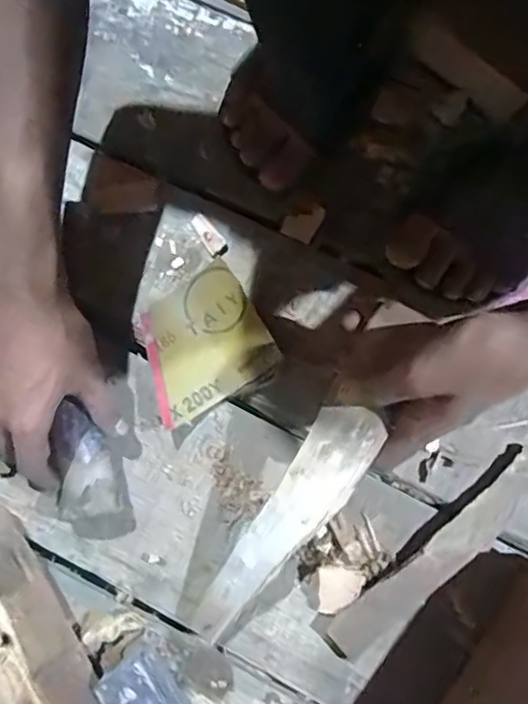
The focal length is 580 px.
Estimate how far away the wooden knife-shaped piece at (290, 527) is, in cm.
41.9
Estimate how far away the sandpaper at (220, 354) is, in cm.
49.5
